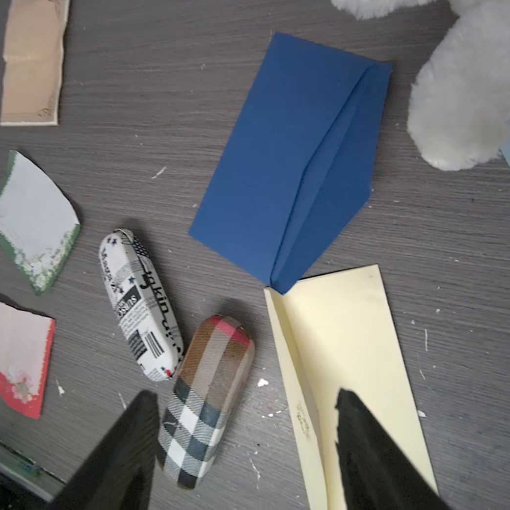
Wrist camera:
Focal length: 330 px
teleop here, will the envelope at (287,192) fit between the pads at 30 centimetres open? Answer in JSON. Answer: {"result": true}
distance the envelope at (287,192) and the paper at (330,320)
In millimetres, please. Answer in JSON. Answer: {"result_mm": 120}
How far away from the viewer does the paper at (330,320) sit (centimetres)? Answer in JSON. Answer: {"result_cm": 30}
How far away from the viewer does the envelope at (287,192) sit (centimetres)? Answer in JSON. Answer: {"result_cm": 33}
